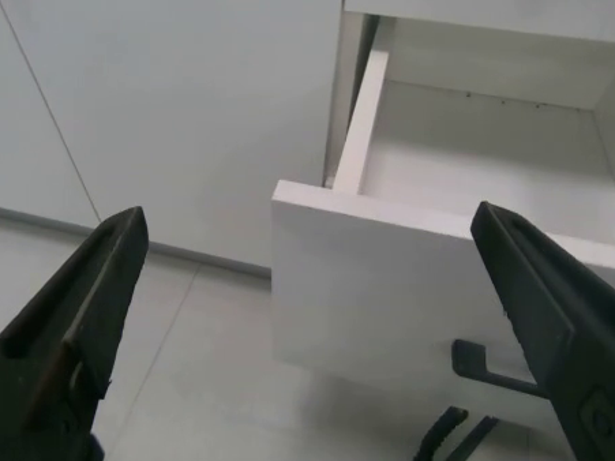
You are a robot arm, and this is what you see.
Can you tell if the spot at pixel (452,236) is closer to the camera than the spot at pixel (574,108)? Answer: Yes
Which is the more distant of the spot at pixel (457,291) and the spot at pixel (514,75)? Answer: The spot at pixel (514,75)
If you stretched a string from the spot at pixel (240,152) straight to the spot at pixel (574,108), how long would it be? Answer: 46.4 cm
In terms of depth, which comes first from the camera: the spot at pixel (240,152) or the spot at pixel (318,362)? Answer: The spot at pixel (318,362)
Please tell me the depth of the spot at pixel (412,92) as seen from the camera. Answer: 65.1 cm
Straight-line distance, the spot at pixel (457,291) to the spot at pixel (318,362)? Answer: 15.9 cm
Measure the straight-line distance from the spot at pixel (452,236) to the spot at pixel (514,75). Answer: 47.6 cm
